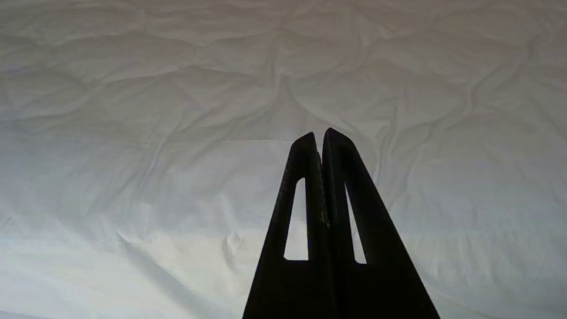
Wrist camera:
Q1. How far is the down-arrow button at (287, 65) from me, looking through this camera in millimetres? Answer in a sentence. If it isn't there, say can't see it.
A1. can't see it

